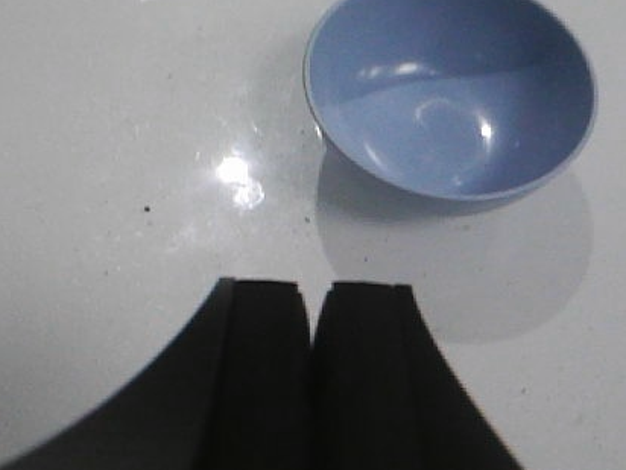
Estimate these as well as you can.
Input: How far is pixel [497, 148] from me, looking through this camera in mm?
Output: 381 mm
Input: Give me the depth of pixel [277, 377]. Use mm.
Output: 92 mm
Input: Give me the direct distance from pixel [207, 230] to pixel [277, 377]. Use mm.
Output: 273 mm
